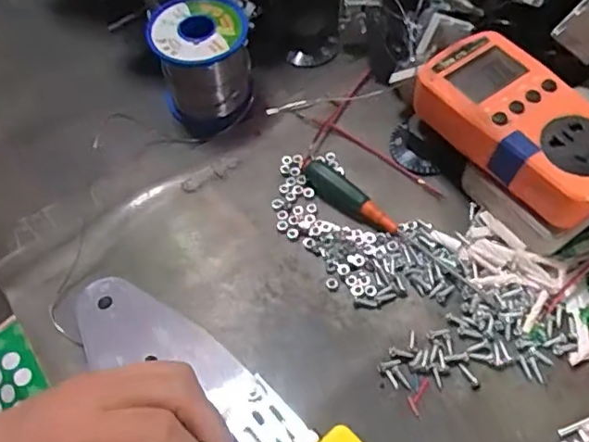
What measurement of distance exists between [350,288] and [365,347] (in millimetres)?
38

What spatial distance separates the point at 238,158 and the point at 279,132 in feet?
0.114

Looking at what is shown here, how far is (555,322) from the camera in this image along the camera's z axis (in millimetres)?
330

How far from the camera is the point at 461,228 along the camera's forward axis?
0.367 m

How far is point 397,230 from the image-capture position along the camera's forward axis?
366 millimetres

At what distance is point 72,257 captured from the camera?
37.0cm

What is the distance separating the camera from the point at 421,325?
0.336 meters

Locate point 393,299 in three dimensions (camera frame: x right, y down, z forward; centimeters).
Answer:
(5.8, 4.7, 34.6)

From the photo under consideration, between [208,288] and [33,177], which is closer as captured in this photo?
[208,288]

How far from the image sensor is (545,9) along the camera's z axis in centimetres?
38.0

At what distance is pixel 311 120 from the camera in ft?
1.381

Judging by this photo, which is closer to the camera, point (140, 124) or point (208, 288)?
point (208, 288)

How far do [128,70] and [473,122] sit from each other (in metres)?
0.265

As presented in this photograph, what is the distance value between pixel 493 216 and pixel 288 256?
0.130 m

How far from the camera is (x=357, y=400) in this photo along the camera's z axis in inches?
12.48

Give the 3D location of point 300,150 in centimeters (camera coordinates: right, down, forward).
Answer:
(0.4, -4.9, 40.6)

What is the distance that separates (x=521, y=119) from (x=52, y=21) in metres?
0.372

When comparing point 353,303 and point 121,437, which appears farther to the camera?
point 353,303

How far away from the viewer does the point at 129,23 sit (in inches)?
19.16

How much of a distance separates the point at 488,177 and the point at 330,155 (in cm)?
10.7

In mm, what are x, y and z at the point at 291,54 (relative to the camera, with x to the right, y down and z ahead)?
(-2, -129, 457)

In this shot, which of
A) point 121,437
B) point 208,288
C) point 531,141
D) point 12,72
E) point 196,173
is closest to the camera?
point 121,437

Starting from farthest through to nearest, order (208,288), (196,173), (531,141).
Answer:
(196,173) → (208,288) → (531,141)
